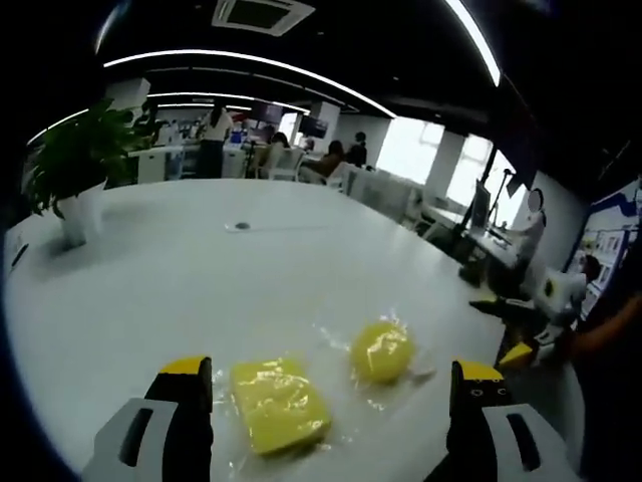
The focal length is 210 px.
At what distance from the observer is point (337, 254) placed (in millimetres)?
502

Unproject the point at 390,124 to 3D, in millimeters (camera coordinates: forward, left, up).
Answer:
(4701, -1579, 3722)

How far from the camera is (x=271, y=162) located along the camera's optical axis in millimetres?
2459

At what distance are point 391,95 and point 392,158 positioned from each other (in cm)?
174.4

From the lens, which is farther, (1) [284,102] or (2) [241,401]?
(1) [284,102]

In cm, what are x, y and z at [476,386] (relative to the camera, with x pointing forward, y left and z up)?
(6.3, -6.2, -5.3)

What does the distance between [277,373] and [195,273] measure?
0.237 metres

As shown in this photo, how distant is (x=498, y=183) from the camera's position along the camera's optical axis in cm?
306.0

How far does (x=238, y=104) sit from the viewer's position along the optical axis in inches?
178.26

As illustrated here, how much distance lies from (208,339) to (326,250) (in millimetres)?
341

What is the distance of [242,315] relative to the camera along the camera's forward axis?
0.267m

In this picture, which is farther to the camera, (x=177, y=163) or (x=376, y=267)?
(x=177, y=163)

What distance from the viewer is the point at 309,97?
4967mm

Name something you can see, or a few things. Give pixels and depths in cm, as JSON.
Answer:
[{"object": "round block", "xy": [382, 350], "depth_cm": 23.2}, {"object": "rectangular block", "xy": [279, 404], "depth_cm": 14.6}]

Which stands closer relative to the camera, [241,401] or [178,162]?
[241,401]

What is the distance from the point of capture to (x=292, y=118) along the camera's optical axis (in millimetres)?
5364

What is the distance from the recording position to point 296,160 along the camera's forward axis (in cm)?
264.5

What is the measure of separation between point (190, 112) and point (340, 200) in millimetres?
6290
